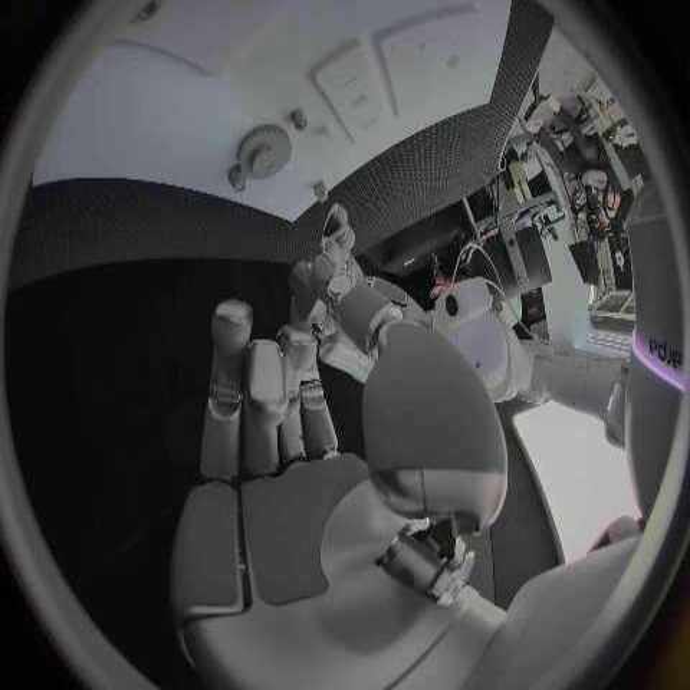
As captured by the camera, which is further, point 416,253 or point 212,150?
point 416,253

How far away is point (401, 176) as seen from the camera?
32.0 cm

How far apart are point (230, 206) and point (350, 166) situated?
18.4 cm

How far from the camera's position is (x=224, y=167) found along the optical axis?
16.1 cm

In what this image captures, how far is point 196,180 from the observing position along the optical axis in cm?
15.2

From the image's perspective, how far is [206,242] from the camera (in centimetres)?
26.1

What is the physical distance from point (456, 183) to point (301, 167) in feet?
1.396

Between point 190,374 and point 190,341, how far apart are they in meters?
0.045

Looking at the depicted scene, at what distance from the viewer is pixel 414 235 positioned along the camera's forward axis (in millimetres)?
1202

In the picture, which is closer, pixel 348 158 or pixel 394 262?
pixel 348 158

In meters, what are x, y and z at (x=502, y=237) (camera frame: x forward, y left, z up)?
(0.847, -0.965, 0.508)

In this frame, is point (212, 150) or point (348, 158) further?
point (348, 158)

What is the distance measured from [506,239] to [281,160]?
1258 millimetres

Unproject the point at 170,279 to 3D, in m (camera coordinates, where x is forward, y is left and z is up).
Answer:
(0.248, 0.287, 0.088)

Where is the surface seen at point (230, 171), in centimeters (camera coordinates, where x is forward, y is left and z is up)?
(16.8, 12.5, 15.9)

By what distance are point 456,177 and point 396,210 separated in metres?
0.177

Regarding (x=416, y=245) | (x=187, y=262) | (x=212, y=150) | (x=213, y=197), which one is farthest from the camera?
(x=416, y=245)

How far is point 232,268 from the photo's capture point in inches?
14.65

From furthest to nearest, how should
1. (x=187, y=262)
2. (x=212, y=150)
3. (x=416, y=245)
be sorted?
1. (x=416, y=245)
2. (x=187, y=262)
3. (x=212, y=150)

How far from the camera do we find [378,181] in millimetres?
320

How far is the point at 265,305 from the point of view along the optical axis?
17.69 inches

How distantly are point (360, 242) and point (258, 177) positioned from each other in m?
0.458

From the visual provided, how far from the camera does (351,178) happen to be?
287mm
